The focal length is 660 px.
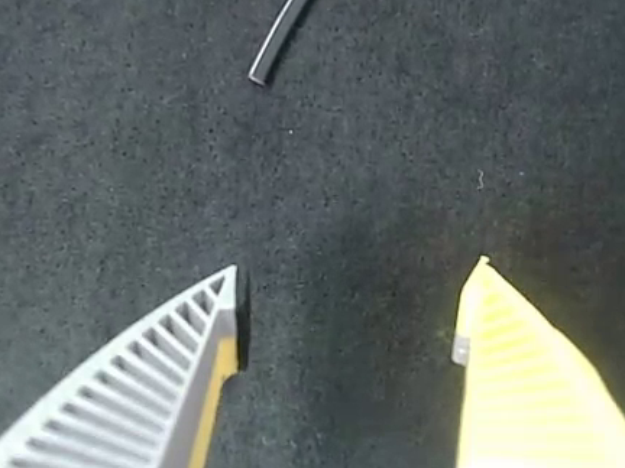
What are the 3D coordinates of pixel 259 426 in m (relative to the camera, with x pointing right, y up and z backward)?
(-0.012, -0.045, -0.157)

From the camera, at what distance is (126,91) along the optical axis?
16.3cm

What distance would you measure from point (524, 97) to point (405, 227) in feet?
0.14

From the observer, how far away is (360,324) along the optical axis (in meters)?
0.16

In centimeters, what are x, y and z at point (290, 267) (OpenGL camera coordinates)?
(-0.5, -0.8, -15.9)

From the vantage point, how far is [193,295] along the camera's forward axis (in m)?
0.12

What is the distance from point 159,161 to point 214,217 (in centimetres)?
2.0

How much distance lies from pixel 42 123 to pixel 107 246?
36mm

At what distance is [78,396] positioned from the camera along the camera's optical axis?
3.65 inches

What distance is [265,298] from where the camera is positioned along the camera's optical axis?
0.16m

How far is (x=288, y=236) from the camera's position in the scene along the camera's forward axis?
0.523 ft

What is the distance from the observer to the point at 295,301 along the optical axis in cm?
15.8

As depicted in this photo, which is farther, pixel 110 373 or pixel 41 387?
pixel 41 387

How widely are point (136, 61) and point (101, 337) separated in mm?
69

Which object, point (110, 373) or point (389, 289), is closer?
point (110, 373)

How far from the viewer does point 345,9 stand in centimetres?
16.2

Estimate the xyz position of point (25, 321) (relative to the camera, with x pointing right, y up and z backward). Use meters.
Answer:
(-0.070, -0.021, -0.161)

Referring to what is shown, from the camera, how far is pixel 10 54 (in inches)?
6.48

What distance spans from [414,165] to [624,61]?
0.181 feet

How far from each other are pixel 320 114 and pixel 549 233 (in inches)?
2.38

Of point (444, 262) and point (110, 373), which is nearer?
point (110, 373)
